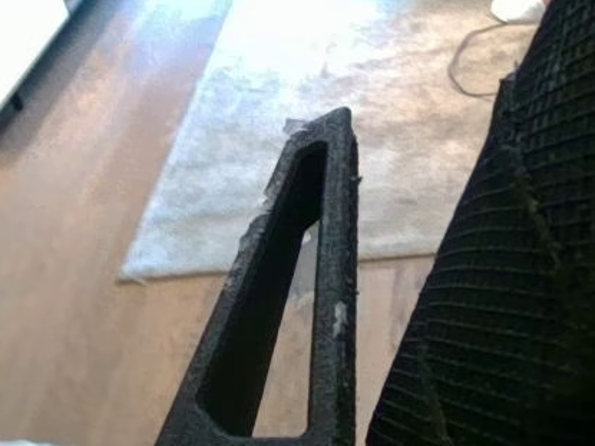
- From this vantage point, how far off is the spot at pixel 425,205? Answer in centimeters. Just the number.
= 193.2
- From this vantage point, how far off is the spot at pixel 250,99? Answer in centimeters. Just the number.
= 245.7
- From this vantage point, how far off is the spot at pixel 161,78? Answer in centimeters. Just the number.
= 266.5
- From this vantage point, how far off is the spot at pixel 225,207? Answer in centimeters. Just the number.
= 210.9
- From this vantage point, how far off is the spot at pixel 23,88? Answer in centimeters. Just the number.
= 282.2
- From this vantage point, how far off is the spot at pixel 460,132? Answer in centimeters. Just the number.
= 209.7
